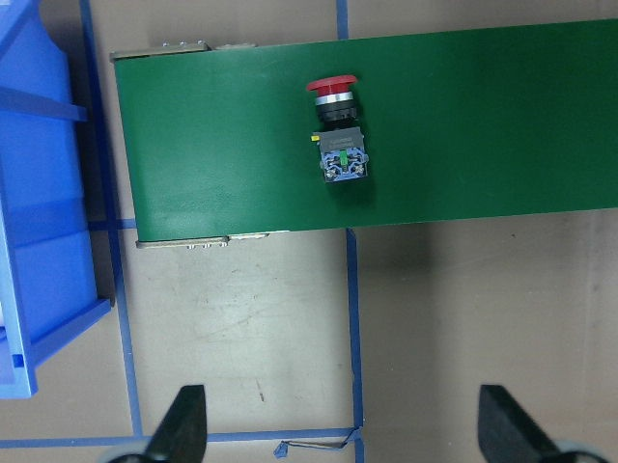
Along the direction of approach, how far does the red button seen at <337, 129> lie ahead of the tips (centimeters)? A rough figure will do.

Close to 21cm.

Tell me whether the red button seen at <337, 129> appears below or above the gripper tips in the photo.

The red button seen at <337, 129> appears above the gripper tips in the photo.

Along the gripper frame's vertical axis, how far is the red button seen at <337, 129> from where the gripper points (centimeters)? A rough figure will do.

It's 12cm up in the gripper's frame.

